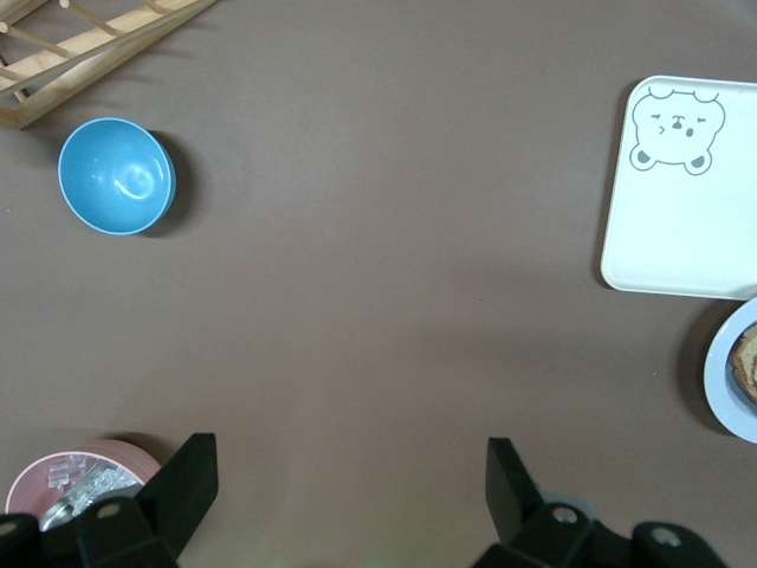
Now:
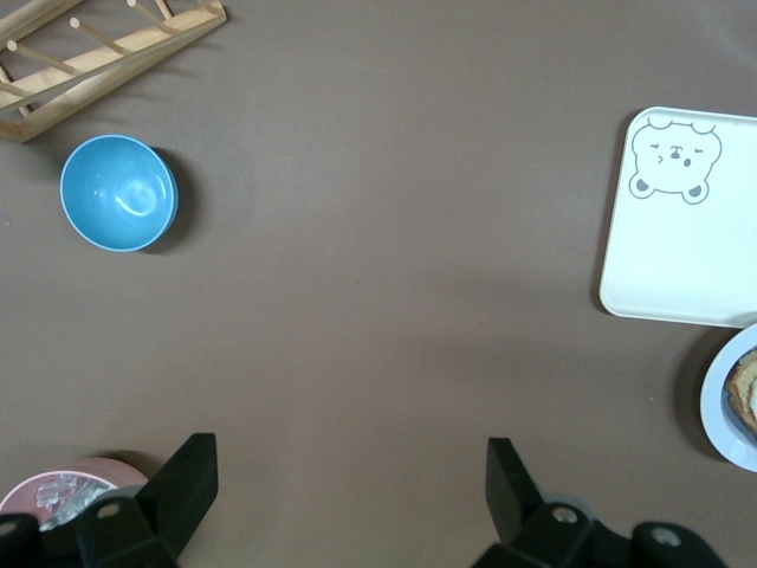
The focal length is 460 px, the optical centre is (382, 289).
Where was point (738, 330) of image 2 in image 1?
[742, 303]
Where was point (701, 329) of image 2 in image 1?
[705, 302]
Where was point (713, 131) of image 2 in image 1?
[716, 99]
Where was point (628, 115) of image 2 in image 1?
[628, 85]
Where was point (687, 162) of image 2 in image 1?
[690, 132]
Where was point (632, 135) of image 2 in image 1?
[632, 106]
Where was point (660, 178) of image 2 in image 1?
[662, 149]
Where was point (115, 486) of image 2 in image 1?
[123, 468]
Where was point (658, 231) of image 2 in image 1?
[660, 203]
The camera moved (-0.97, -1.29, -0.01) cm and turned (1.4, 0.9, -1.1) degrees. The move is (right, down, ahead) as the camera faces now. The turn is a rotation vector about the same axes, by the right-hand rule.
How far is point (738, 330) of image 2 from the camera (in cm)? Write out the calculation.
In image 1: (742, 303)
Lens distortion: small
Corrected for the turn = (742, 303) rotated by (-1.4, -0.9, 1.1) degrees = (730, 321)
Disparity in y = 321 − 330 = -9 px, too small to triangulate
Depth ≈ 61.7 cm
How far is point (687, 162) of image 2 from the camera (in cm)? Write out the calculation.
In image 1: (690, 132)
Lens distortion: small
Corrected for the turn = (690, 132) rotated by (-1.4, -0.9, 1.1) degrees = (680, 152)
Disparity in y = 152 − 162 = -10 px
Pixels from centre = 152 − 289 = -137 px
Depth = (focal length × move down − pixels from centre × move ahead) / disparity = (460 × (-1.29) − (-137) × (-0.01)) / (-10) = (-593.4 − 1.37) / (-10) = -594.77 / (-10) = 59.5 cm
